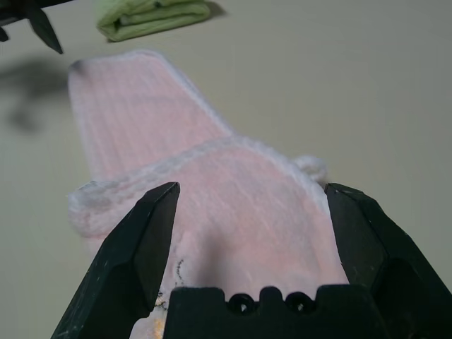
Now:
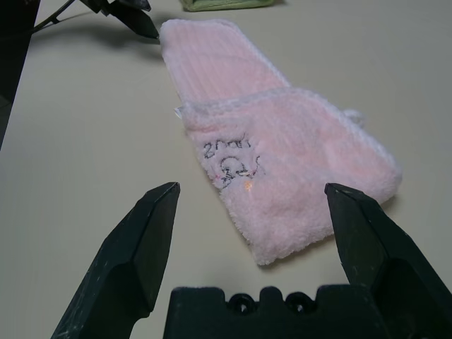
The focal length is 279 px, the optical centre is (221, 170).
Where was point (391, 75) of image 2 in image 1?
[355, 85]
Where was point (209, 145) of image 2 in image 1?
hidden
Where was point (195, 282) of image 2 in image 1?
out of view
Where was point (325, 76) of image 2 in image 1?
[274, 101]
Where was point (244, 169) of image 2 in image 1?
hidden
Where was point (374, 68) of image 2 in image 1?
[333, 78]
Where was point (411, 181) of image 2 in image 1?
hidden
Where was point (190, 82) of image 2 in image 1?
[100, 144]
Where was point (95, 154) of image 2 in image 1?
out of view
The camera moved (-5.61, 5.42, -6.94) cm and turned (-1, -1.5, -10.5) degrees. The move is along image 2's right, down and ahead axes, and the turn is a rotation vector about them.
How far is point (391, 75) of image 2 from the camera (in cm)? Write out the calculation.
Match in image 1: (355, 85)
Lens distortion: small
Without the rotation = (355, 85) rotated by (1, 1.5, 10.5) degrees = (379, 106)
Disparity in y = 106 - 75 = 31 px
Pixels from centre = 106 - 170 = -64 px
Depth = (focal length * move down - pixels from centre * move ahead) / disparity = (279 * 5.42 - (-64) * (-6.94)) / 31 = (1512.18 - 444.16) / 31 = 1068.02 / 31 = 34.5 cm
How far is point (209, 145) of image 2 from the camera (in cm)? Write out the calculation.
Match in image 1: hidden, so can't triangulate
Estimated depth ≈ 23.1 cm
